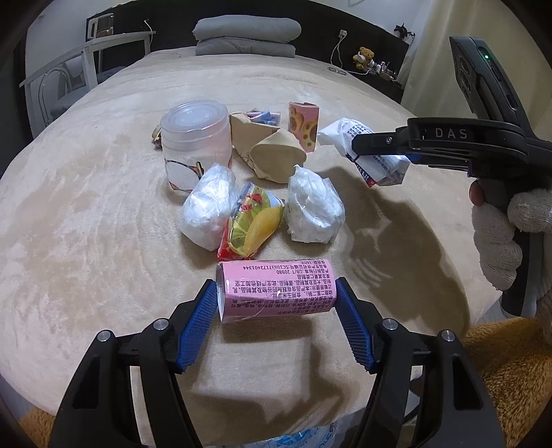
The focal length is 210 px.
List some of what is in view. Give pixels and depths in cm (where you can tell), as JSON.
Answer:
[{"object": "teddy bear", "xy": [363, 57], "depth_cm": 135.2}, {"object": "colourful fruit wrapper", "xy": [252, 224], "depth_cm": 14.3}, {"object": "pink patterned carton", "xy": [304, 124], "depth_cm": 22.3}, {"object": "white chair", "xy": [69, 75]}, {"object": "packet", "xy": [381, 171], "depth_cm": 16.0}, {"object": "clear plastic jar", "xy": [196, 138]}]

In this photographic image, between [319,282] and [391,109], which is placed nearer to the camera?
[319,282]

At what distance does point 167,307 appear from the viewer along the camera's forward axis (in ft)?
0.429

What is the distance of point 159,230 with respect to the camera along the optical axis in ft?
0.536

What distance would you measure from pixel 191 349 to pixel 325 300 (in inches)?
2.75

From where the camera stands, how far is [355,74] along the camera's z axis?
1415 millimetres

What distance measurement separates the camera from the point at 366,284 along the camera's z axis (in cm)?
17.3

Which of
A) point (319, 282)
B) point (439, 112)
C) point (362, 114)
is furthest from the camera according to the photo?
point (439, 112)

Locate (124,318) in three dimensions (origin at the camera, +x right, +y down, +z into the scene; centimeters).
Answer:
(-11.1, 6.5, 11.5)

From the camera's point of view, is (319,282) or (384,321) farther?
(319,282)

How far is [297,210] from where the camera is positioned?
0.158 m

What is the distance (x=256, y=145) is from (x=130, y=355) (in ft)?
0.589

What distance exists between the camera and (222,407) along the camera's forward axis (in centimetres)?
10.0

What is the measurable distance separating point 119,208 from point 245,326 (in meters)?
0.159

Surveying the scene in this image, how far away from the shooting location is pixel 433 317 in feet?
0.531

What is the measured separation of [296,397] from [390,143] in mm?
196

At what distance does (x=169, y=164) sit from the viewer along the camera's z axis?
162 mm

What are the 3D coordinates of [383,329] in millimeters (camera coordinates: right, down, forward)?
(41, 39, 69)
